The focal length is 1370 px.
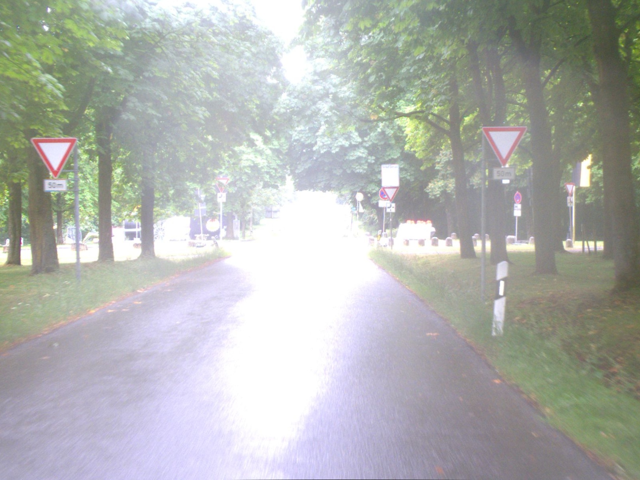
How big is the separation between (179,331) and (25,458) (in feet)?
29.3

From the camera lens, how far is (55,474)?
8.12 metres

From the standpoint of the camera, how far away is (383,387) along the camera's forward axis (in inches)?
484

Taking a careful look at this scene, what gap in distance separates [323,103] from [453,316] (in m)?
31.1

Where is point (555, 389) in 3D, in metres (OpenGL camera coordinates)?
(2.06, -1.30, -11.98)

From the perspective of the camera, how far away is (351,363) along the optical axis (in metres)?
14.0

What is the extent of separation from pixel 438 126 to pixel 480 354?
4448 centimetres

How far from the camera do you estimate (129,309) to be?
22290mm

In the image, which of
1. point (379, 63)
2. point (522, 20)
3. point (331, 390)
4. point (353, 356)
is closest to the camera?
point (331, 390)

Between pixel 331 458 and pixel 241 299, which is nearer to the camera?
pixel 331 458

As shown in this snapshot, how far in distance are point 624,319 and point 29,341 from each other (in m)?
9.17

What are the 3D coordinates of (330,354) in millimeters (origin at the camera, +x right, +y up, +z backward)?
(116, -1244, -15034)

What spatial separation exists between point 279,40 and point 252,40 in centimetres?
88

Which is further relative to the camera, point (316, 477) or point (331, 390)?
point (331, 390)

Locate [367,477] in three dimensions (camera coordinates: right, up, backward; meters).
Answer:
(0.28, -1.39, -8.11)

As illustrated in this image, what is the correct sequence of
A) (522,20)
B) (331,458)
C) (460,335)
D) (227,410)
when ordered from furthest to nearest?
(522,20) → (460,335) → (227,410) → (331,458)

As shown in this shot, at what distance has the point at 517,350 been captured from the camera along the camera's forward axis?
51.2 ft

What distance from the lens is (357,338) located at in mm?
16934

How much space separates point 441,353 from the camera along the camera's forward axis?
1690 centimetres

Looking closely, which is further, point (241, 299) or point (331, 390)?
point (241, 299)

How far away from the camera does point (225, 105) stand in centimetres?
4555

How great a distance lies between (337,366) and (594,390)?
292cm

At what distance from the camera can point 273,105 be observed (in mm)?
53829
